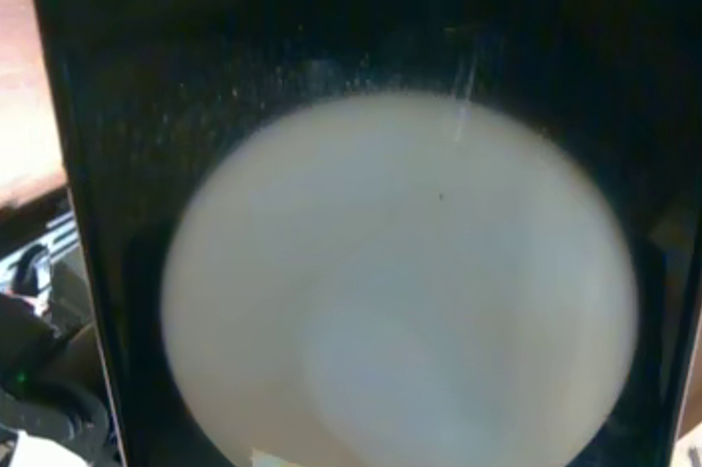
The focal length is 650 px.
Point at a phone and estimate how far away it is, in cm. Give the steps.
Pixel: (398, 309)
Edges: (96, 324), (695, 324)
Size in pixels = 695 - 96 = 599 px
Real size ≈ 7.2 cm
Distance from the camera = focal length × real size / size in pixels = 650 × 7.2 / 599 = 7.8 cm
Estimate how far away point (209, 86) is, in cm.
6.7
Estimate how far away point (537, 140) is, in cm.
6.9
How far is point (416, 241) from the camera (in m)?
0.073
